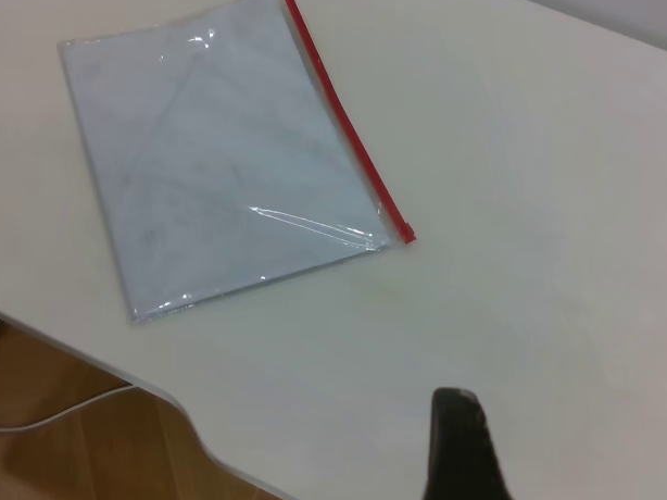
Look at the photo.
Which is nearest the camera out of the surface at (353, 330) and the surface at (584, 94)? Answer in JSON.
=> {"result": "surface at (353, 330)"}
What's the camera depth reading for the surface at (247, 238) in centimeters? Answer in JSON.
=> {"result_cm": 54.0}
Determine the distance from the surface at (353, 330) to the surface at (247, 238). I need it in centimeters. Answer in JSON.
=> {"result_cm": 11.7}
Are the camera and the surface at (198, 423) separated by more than 30 centimetres? Answer in JSON.
=> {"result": true}
I need to know if the surface at (587, 421) is closer than 30 centimetres to the camera. Answer in JSON.
=> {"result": false}
Find the depth of the surface at (666, 387). I need it in centimeters. Answer in JSON.
=> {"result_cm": 50.6}
Let me know whether the surface at (530, 420) is farther from the camera than 60 centimetres. Answer in JSON.
=> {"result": false}
